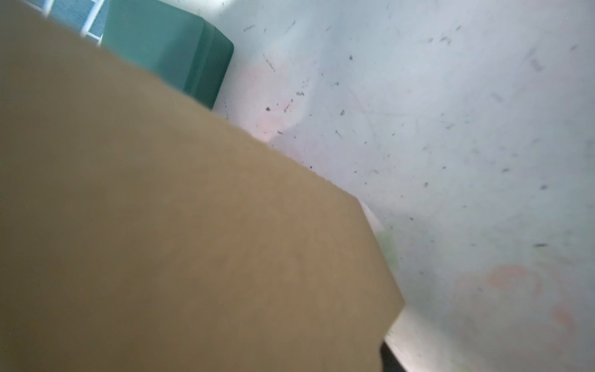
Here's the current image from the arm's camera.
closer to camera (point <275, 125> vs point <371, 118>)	point <371, 118>
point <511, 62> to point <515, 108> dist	2 cm
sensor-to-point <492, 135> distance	9 cm
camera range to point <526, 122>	8 cm
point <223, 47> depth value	16 cm
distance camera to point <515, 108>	8 cm
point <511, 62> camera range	9 cm
